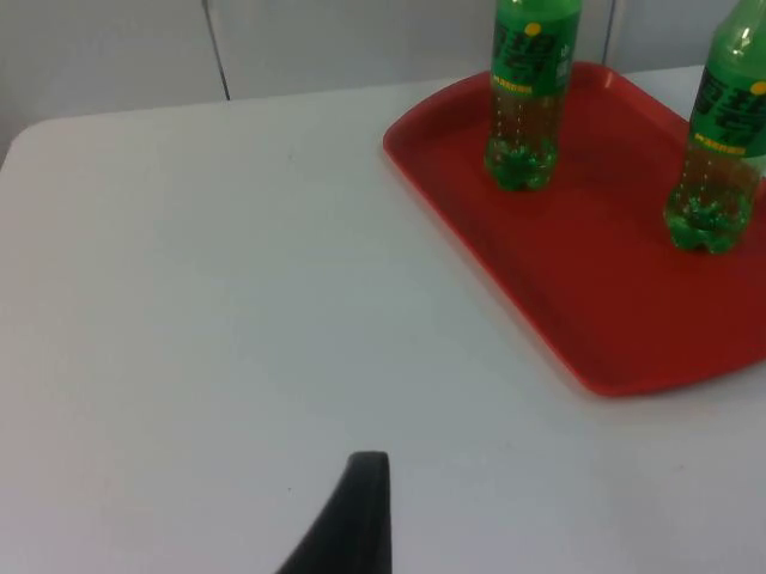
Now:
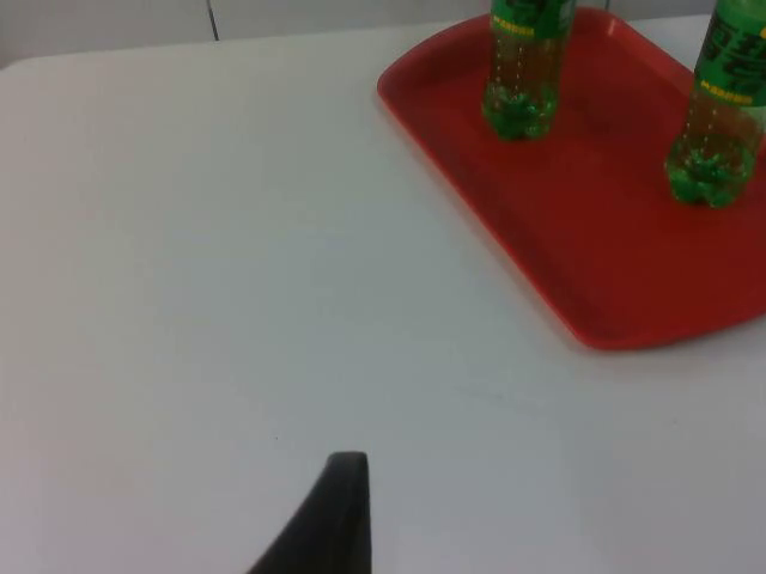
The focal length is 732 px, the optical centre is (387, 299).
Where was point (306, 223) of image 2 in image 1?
[316, 275]
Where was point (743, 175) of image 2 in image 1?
[741, 222]
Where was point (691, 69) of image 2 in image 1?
[686, 120]
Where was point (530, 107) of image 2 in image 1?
[531, 159]
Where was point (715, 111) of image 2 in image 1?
[710, 162]
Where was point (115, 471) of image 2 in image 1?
[131, 524]
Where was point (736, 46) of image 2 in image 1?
[727, 100]
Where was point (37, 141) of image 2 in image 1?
[55, 200]
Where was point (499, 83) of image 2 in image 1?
[500, 137]
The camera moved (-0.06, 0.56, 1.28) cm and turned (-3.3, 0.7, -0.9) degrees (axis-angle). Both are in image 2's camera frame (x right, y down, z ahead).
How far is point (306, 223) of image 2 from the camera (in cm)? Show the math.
Match in image 1: (316, 275)
Lens distortion: small
Corrected for the turn = (316, 275) rotated by (3.3, -0.7, 0.9) degrees = (307, 231)
Parallax in y = 231 − 223 = 8 px, too small to triangulate
Depth by eye ≈ 56.0 cm
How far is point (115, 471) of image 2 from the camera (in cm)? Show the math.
Match in image 1: (131, 524)
Lens distortion: small
Corrected for the turn = (131, 524) rotated by (3.3, -0.7, 0.9) degrees = (122, 475)
Parallax in x = 122 − 115 = 7 px, too small to triangulate
Depth by eye ≈ 43.0 cm
